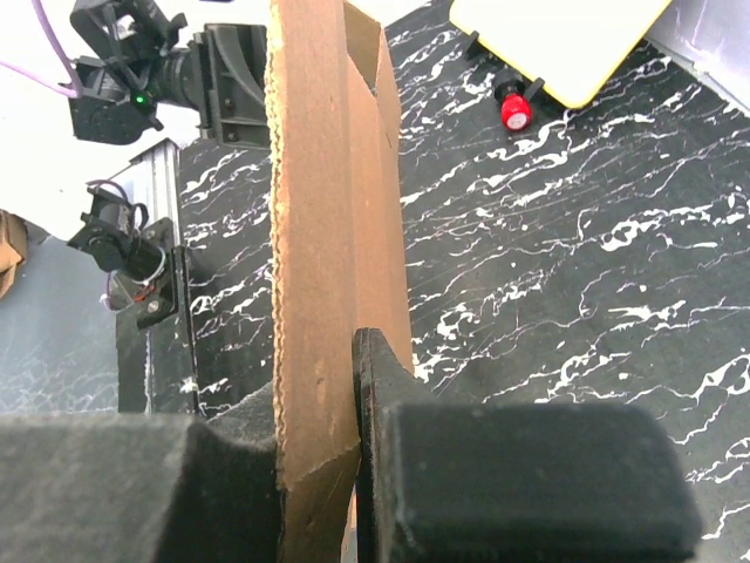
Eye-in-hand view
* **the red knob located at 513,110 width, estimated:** 36 mm
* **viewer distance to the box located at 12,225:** 889 mm
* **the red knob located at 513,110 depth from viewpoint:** 562 mm
